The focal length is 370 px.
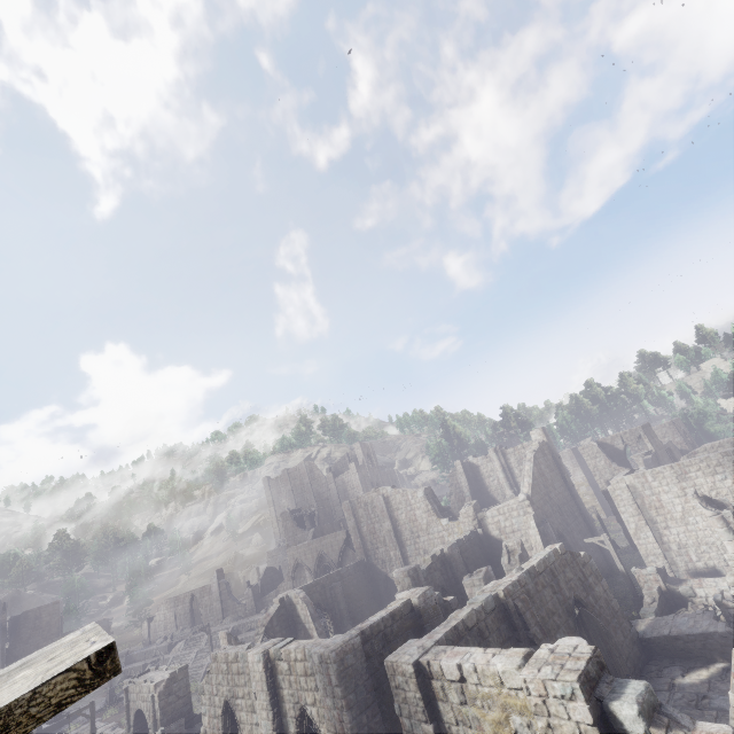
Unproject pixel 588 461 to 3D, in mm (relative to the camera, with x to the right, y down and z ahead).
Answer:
(23961, 10216, 39625)

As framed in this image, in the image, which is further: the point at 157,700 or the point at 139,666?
the point at 139,666

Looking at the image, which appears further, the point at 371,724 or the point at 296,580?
the point at 296,580

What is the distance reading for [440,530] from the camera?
32.8 meters

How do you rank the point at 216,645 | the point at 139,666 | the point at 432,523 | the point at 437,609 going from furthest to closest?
1. the point at 139,666
2. the point at 216,645
3. the point at 432,523
4. the point at 437,609

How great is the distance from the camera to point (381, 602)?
122ft

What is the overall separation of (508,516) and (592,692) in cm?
2344

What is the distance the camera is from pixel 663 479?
24.3 m

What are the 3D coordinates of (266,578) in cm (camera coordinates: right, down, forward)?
(-1363, 2874, 4984)

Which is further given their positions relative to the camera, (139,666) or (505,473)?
(139,666)

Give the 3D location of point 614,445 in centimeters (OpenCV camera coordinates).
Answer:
(2877, 914, 4272)

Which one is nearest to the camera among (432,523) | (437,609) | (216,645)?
(437,609)

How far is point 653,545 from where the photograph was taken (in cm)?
2438

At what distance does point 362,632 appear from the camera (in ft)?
45.4

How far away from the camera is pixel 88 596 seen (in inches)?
2970

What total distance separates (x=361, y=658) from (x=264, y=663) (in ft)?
16.8

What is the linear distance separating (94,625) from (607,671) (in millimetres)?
9804

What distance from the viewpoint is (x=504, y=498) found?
3850cm

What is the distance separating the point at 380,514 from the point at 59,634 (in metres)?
51.8

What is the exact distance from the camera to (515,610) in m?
13.3

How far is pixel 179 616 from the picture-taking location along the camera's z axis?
167 feet

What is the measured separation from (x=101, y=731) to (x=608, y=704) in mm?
41992

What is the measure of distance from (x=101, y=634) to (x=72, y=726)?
2095 inches
